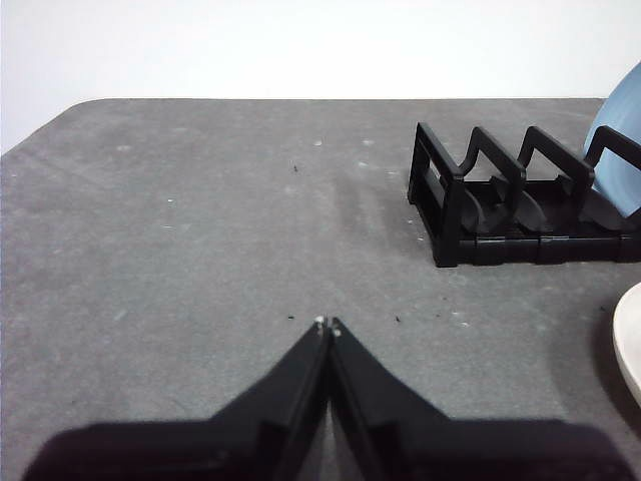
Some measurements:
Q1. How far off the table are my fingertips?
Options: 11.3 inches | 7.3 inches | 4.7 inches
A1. 4.7 inches

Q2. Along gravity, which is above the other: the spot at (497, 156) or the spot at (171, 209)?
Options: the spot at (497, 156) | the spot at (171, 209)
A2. the spot at (497, 156)

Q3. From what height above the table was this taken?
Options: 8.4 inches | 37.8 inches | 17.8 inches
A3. 8.4 inches

